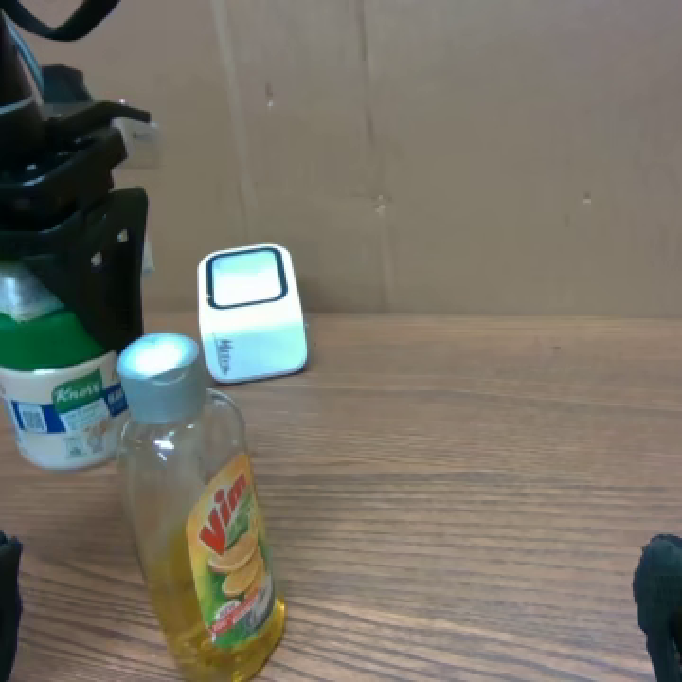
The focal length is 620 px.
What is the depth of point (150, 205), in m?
0.691
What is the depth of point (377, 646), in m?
0.293
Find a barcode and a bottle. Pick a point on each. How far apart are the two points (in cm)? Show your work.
Barcode: pixel (31, 413), depth ≈ 28.1 cm
Bottle: pixel (182, 451), depth ≈ 23.5 cm
Difference in the image plane ≈ 8.2 cm
Depth difference = 28.1 − 23.5 = 4.6 cm
Distance = √(difference in the image plane² + depth difference²) = √(8.2² + 4.6²) = 9.4 cm
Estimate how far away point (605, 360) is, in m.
0.515
